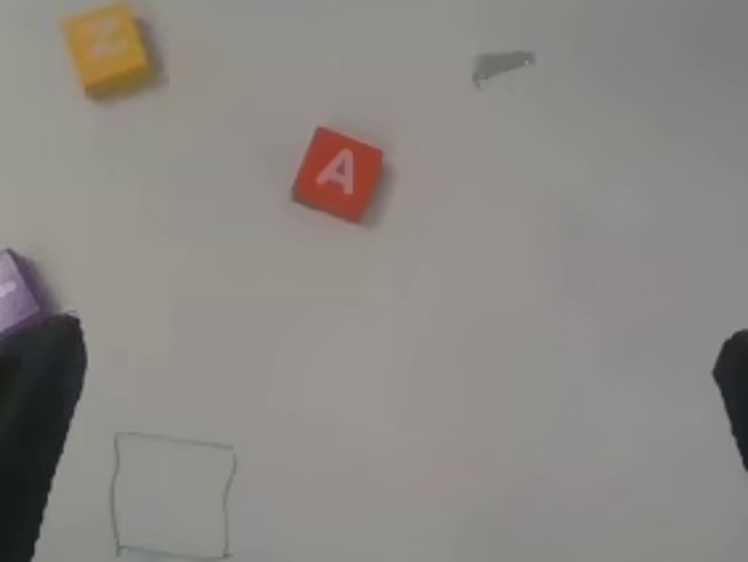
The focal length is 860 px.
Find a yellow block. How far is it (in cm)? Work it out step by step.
Position in the image: (107, 46)
Edges: (95, 12), (121, 90)
Size in the image = sqrt((121 - 95)**2 + (90 - 12)**2) = 82 px
True size ~ 3.3 cm
Depth = focal length * true size / size in the image = 860 * 3.3 / 82 = 34.6 cm
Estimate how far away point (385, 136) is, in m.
0.373
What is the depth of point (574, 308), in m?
0.370
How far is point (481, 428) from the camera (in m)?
0.364
